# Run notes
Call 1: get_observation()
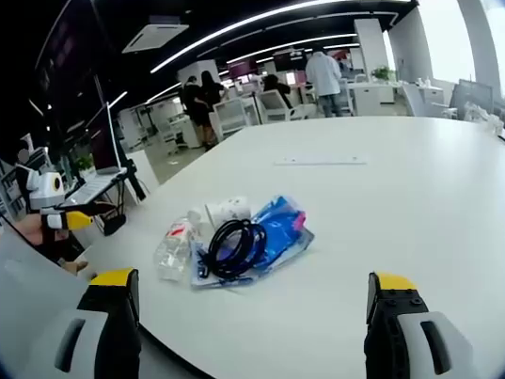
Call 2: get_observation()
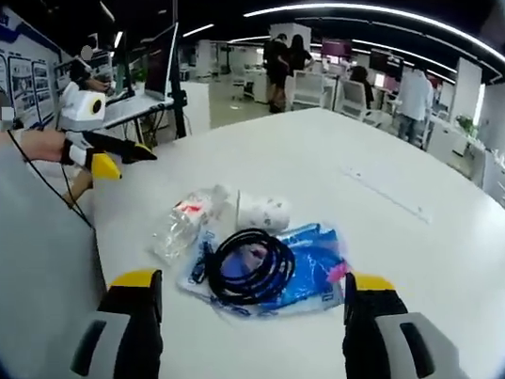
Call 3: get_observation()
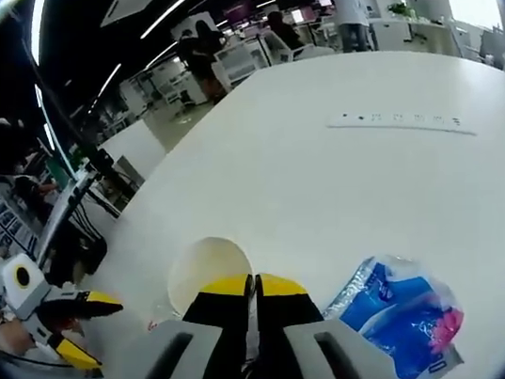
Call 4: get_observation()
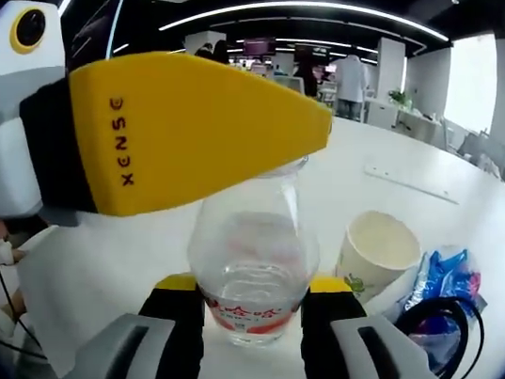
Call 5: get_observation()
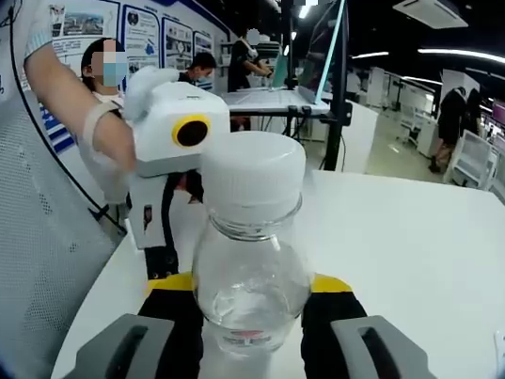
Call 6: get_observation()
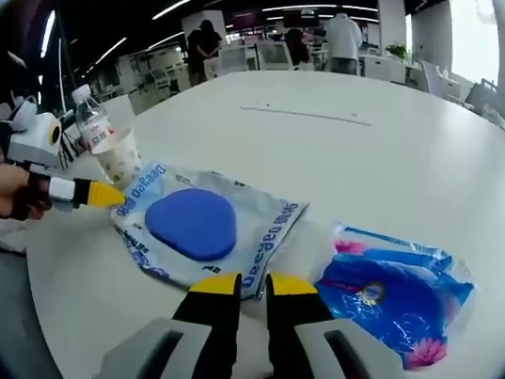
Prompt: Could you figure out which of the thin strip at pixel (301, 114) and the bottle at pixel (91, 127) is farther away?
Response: thin strip

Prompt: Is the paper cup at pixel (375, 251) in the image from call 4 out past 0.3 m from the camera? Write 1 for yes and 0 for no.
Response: 0

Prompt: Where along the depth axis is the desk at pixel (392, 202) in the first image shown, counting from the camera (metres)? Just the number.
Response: 0.34

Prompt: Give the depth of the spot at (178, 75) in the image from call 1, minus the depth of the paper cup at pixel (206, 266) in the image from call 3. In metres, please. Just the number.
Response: 4.78

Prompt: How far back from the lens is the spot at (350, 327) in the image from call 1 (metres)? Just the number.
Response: 0.18

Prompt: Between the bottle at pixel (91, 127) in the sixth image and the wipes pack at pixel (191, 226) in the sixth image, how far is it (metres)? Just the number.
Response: 0.22

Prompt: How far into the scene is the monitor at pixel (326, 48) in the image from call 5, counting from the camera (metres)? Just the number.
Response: 0.27

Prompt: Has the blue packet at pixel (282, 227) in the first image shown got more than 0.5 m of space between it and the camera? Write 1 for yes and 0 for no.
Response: 0

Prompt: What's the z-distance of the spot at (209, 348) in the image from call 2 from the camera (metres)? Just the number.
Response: 0.17

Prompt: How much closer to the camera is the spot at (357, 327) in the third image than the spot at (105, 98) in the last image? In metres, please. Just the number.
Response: 3.54

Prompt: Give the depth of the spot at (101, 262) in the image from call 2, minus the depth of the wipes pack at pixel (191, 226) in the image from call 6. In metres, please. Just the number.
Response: 0.07

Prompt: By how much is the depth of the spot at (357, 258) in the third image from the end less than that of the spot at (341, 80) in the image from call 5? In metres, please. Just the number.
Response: 0.27

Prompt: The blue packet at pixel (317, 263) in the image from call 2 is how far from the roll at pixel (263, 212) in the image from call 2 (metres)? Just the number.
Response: 0.11

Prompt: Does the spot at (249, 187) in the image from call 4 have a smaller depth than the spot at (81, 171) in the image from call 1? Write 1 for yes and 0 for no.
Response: 1

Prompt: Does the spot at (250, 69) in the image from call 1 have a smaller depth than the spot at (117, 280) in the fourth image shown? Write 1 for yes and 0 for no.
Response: 0

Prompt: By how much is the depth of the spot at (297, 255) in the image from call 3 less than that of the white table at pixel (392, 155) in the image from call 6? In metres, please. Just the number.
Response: 0.04

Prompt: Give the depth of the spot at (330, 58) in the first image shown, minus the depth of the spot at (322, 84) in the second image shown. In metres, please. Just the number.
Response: -0.35

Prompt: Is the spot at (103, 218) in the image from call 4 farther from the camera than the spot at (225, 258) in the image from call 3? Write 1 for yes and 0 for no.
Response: 1

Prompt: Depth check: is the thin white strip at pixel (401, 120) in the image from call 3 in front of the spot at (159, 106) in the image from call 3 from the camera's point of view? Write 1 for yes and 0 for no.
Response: 1

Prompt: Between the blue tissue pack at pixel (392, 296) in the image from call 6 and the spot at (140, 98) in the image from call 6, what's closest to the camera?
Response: blue tissue pack at pixel (392, 296) in the image from call 6

